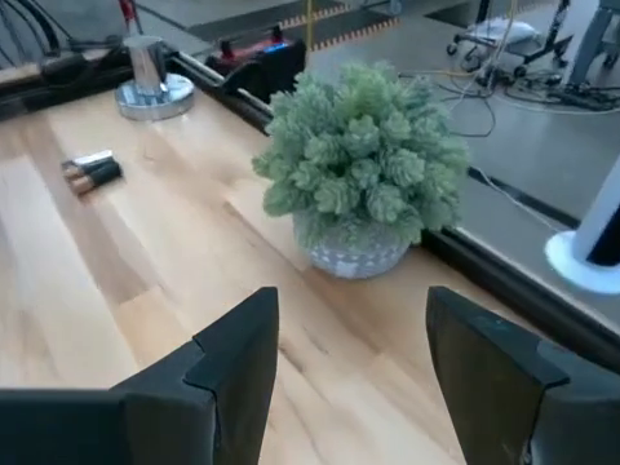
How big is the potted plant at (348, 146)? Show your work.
Real size ≈ 13.2 cm
Endpoints: (300, 76), (414, 242)
Size in pixels = √((414 - 300)² + (242 - 76)²) = 201 px
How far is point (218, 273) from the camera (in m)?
0.330
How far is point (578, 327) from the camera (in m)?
0.275
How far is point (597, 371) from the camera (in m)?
0.062
